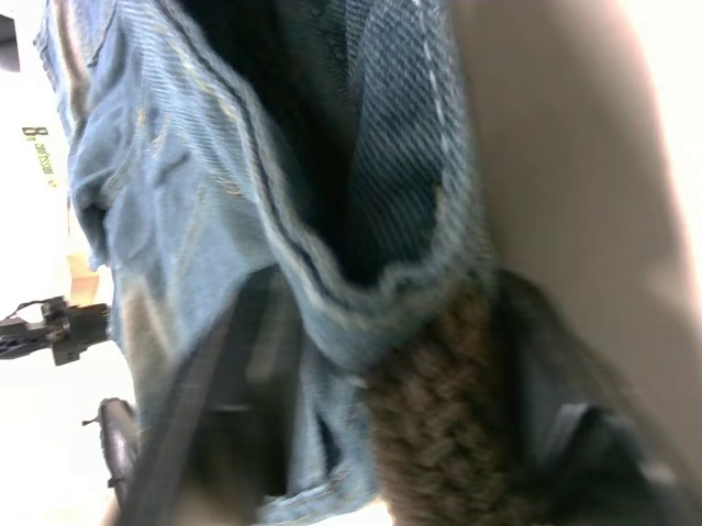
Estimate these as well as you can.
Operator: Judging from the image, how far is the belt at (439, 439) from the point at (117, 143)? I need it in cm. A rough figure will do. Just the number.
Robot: 22
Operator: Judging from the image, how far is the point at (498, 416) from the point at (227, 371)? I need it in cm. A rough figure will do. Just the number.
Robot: 4
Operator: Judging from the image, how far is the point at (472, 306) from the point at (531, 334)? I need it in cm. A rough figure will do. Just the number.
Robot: 1
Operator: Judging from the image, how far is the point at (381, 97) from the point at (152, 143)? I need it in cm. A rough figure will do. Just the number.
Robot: 14
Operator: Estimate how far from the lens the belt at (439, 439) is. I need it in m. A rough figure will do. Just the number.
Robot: 0.06
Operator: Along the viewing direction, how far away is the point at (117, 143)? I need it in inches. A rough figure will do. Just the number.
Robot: 9
